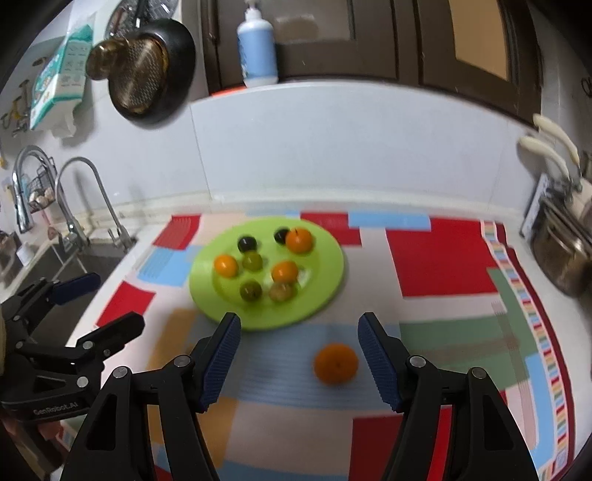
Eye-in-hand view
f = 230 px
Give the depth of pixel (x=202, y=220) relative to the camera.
Approximately 43.0 cm.

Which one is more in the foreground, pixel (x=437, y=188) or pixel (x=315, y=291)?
Pixel (x=315, y=291).

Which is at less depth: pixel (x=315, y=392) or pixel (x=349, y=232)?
Pixel (x=315, y=392).

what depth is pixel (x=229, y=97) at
Approximately 30.0 cm.

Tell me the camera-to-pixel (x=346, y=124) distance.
Approximately 31.4 cm.

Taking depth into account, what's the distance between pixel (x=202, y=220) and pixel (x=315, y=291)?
Approximately 28.9 cm.

